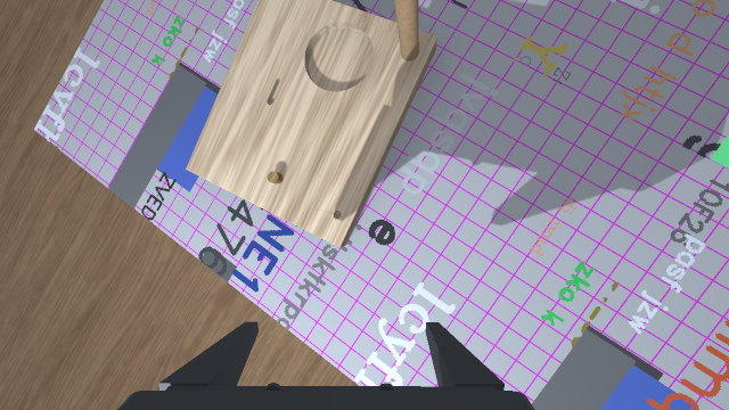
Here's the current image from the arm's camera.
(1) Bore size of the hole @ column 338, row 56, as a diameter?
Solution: 4.6 centimeters
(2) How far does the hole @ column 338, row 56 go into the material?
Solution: 0.7 centimeters
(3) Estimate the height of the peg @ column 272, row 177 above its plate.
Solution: 0.7 centimeters
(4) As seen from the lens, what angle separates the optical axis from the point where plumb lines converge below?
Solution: 11 degrees
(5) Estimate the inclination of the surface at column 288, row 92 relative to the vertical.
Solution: 90 degrees
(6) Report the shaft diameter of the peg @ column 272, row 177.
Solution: 0.8 centimeters
